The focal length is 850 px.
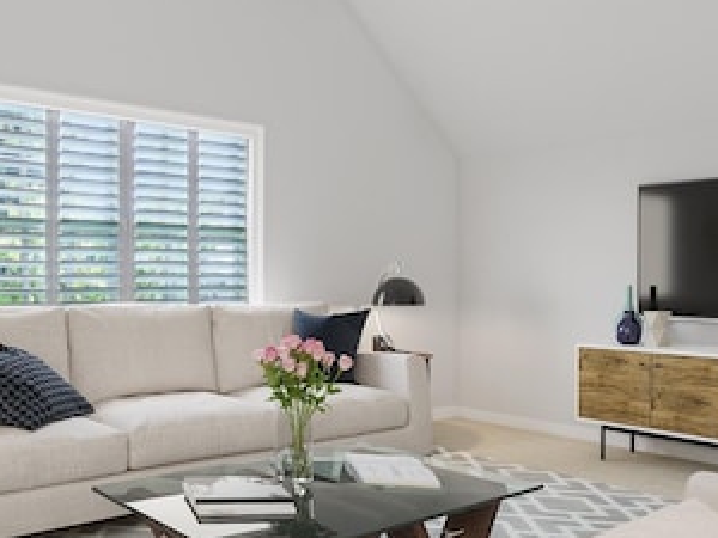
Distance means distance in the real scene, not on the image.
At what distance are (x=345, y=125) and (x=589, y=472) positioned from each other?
2.84 meters

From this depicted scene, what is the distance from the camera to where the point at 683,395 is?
190 inches

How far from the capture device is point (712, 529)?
48.3 inches

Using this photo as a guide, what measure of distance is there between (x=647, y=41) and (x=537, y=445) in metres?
2.61

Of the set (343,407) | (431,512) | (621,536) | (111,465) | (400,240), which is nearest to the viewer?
(621,536)

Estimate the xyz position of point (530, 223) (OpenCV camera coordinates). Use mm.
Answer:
(1244, -332, 6209)

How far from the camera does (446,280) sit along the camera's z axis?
6.69 meters

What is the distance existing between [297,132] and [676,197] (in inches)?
97.3

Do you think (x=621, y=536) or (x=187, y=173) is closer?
(x=621, y=536)

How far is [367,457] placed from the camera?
3.24 m

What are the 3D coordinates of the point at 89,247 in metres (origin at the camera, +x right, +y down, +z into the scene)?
(-1.54, -0.12, 4.90)

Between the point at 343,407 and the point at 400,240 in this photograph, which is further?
the point at 400,240

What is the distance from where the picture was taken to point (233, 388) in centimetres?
480

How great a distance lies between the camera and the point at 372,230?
20.2ft

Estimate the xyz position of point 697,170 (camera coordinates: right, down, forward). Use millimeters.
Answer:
(2093, -607, 5281)

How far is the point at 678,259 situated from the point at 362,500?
3.30 meters

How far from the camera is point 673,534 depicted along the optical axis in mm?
1186

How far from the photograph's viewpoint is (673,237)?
5.29 meters

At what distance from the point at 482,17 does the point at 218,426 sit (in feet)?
10.3

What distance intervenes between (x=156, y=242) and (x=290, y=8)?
6.06 ft

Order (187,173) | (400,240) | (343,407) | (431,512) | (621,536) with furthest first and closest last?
1. (400,240)
2. (187,173)
3. (343,407)
4. (431,512)
5. (621,536)

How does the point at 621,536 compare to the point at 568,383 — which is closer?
the point at 621,536

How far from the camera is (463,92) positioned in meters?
6.13
